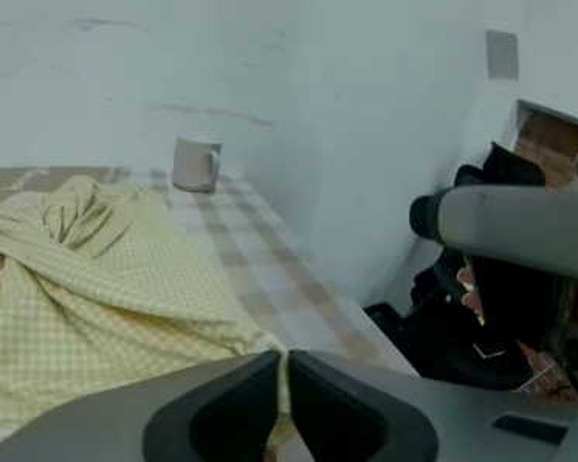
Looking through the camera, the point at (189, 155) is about 37.1 centimetres away.
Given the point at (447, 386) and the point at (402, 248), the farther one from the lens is the point at (402, 248).
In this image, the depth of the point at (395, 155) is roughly 79.1 centimetres.
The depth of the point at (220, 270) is 23.8 centimetres.
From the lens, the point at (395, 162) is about 80.8 centimetres away.
